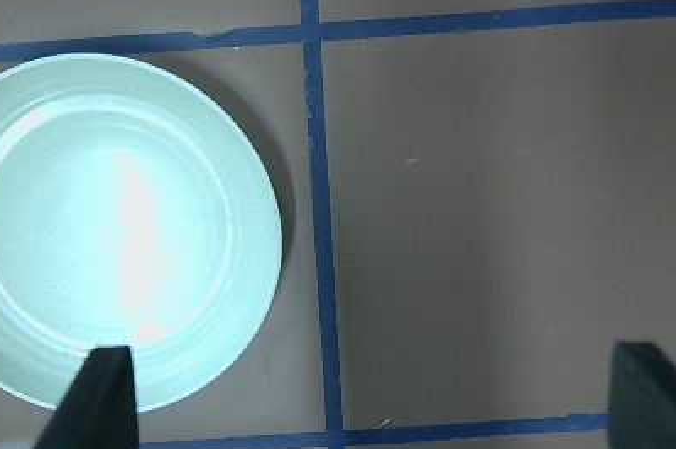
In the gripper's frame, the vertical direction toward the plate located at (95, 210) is down.
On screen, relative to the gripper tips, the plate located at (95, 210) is higher.
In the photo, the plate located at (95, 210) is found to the left of the gripper.
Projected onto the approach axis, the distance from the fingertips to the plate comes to 27.2 centimeters.
